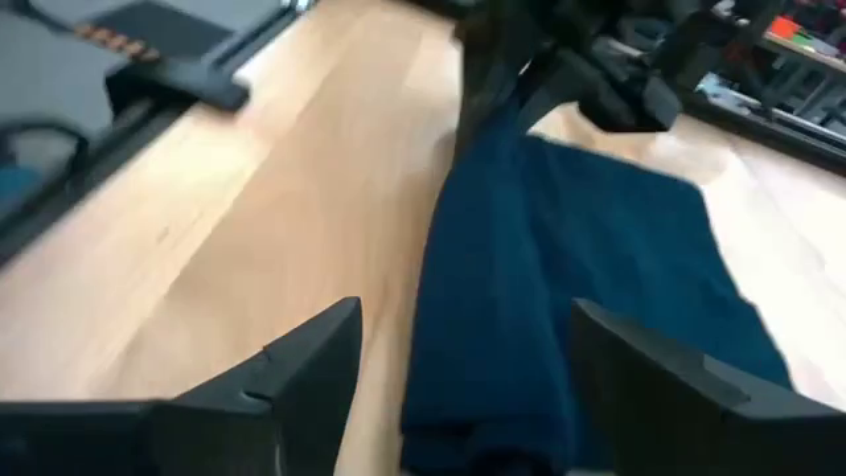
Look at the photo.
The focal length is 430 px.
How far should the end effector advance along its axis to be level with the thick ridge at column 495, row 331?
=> Roughly 35 mm
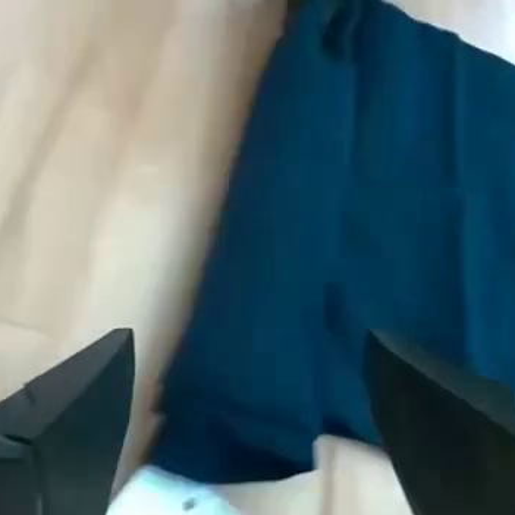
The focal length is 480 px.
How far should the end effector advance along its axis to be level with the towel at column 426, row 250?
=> Roughly 90 mm
